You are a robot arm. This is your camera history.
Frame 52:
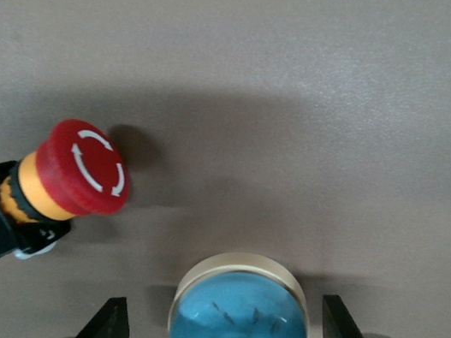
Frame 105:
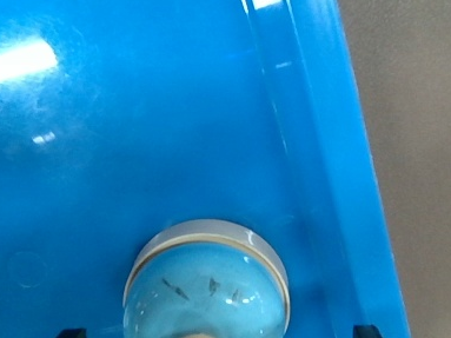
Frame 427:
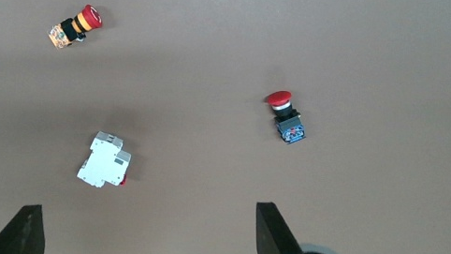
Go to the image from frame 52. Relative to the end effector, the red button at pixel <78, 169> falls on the left.
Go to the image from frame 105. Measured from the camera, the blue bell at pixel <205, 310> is one hundred forty-five millimetres away.
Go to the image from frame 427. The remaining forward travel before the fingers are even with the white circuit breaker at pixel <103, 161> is three hundred ninety-two millimetres.
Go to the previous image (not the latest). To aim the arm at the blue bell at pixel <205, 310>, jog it four millimetres left and seventeen millimetres up.
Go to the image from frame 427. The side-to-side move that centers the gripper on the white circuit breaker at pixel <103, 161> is ninety-five millimetres left.
